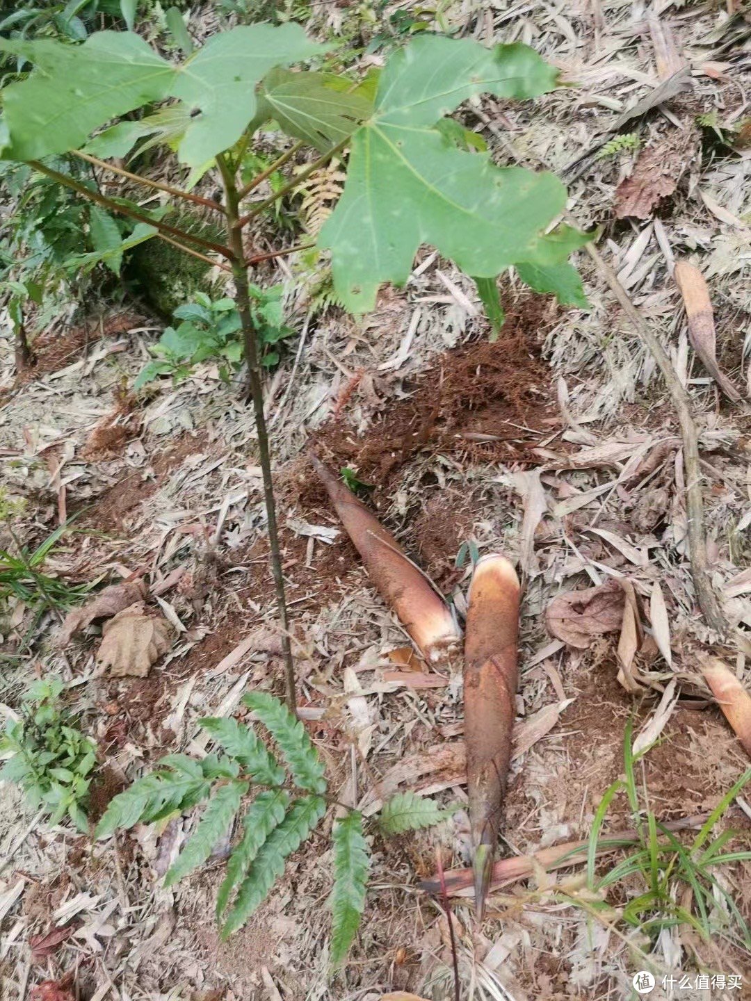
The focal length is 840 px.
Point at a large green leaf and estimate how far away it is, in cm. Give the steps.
Location: (438, 174)
Edge pixels: (368, 308), (498, 46)
Apparent size = sqrt((498 - 368)^2 + (308 - 46)^2) = 292 px
Real size ≈ 22.0 cm
Distance from the camera = focal length * real size / apparent size = 840 * 22.0 / 292 = 63.3 cm
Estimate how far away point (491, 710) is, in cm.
94.2
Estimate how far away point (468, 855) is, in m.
0.903
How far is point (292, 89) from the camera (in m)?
0.712
